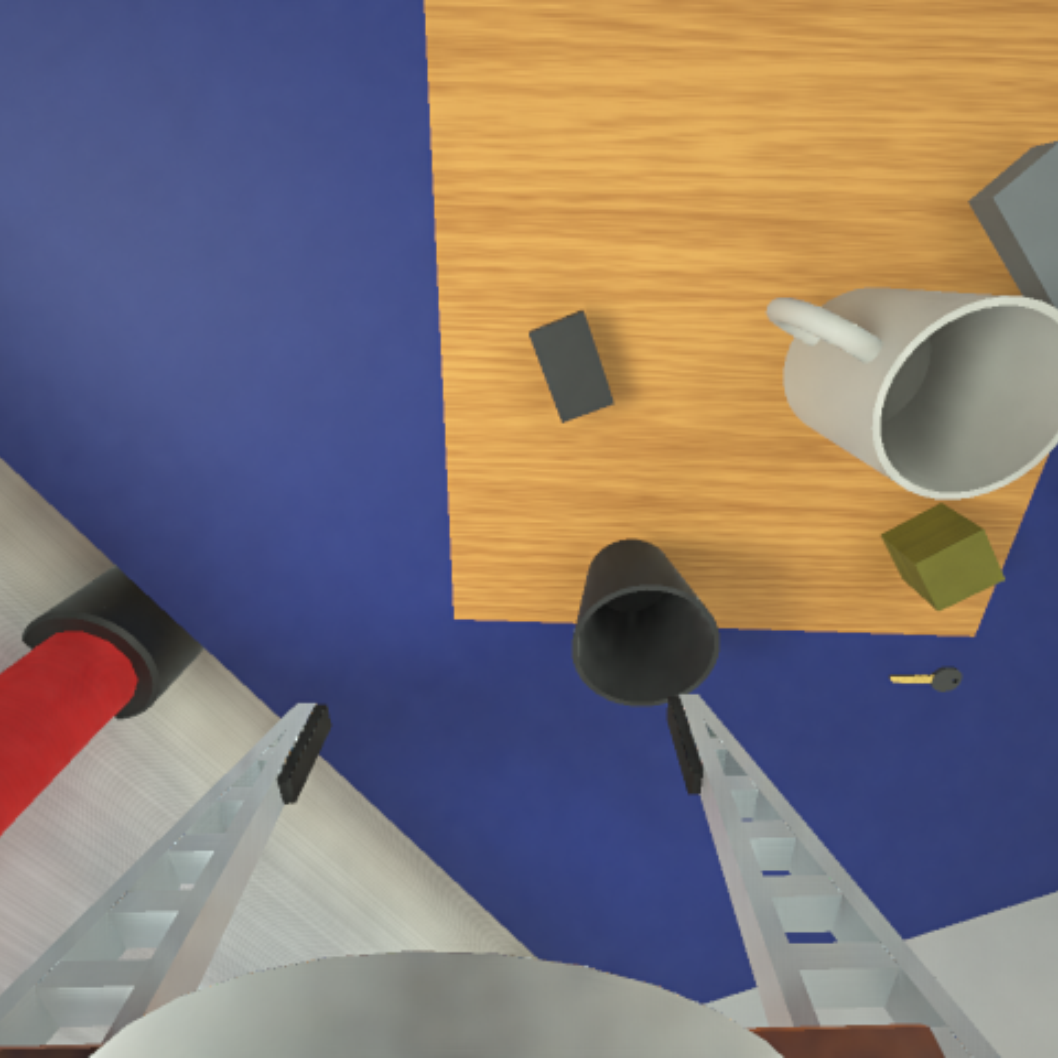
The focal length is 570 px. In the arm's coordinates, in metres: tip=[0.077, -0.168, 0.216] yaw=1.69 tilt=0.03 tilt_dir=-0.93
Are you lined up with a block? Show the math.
Block: pixel (571, 366)
Spot straight below the gripper: (538, 418)
Gap right in the image ≈ 0.019 m
Gap up in the image ≈ 0.030 m
Image right, in the arm's axes = (cos(yaw), sin(yaw)) = (cos(1.69), sin(1.69)) = (-0.119, 0.993)
Image up, in the arm's axes = (-sin(yaw), cos(yaw)) = (-0.993, -0.119)
Move = gap right * image right + gap up * image up = 0.019 * (-0.119, 0.993) + 0.030 * (-0.993, -0.119) = (-0.032, 0.015) m
Goal = tip + move = (0.077, -0.168) + (-0.032, 0.015) = (0.045, -0.153) m
Distance to move = sqrt((-0.032)^2 + 0.015^2) = 0.035 m
Lined up (within 0.02 m)? 0.035 >= 0.02, so no
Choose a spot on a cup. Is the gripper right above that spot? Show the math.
Cup: pixel (642, 629)
Spot straight below the gripper: (538, 418)
Gap right in the image ≈ 0.062 m
Gap up in the image ≈ -0.129 m
Image right, in the arm's axes = (cos(yaw), sin(yaw)) = (cos(1.69), sin(1.69)) = (-0.119, 0.993)
Image up, in the arm's axes = (-sin(yaw), cos(yaw)) = (-0.993, -0.119)
Move = gap right * image right + gap up * image up = 0.062 * (-0.119, 0.993) + (-0.129) * (-0.993, -0.119) = (0.121, 0.077) m
Goal = tip + move = (0.077, -0.168) + (0.121, 0.077) = (0.198, -0.091) m
Distance to move = sqrt(0.121^2 + 0.077^2) = 0.143 m
Lined up (within 0.02 m)? 0.143 >= 0.02, so no
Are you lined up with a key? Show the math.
Key: pixel (935, 679)
Spot straight below the gripper: (538, 418)
Gap right in the image ≈ 0.267 m
Gap up in the image ≈ -0.186 m
Image right, in the arm's axes = (cos(yaw), sin(yaw)) = (cos(1.69), sin(1.69)) = (-0.119, 0.993)
Image up, in the arm's axes = (-sin(yaw), cos(yaw)) = (-0.993, -0.119)
Move = gap right * image right + gap up * image up = 0.267 * (-0.119, 0.993) + (-0.186) * (-0.993, -0.119) = (0.153, 0.287) m
Goal = tip + move = (0.077, -0.168) + (0.153, 0.287) = (0.230, 0.119) m
Distance to move = sqrt(0.153^2 + 0.287^2) = 0.325 m
Lined up (within 0.02 m)? 0.325 >= 0.02, so no
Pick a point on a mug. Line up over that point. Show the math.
Mug: pixel (944, 391)
Spot straight below the gripper: (538, 418)
Gap right in the image ≈ 0.207 m
Gap up in the image ≈ 0.015 m
Image right, in the arm's axes = (cos(yaw), sin(yaw)) = (cos(1.69), sin(1.69)) = (-0.119, 0.993)
Image up, in the arm's axes = (-sin(yaw), cos(yaw)) = (-0.993, -0.119)
Move = gap right * image right + gap up * image up = 0.207 * (-0.119, 0.993) + 0.015 * (-0.993, -0.119) = (-0.040, 0.204) m
Goal = tip + move = (0.077, -0.168) + (-0.040, 0.204) = (0.037, 0.036) m
Distance to move = sqrt((-0.040)^2 + 0.204^2) = 0.208 m
Lined up before the move (within 0.02 m)? 0.208 >= 0.02, so no
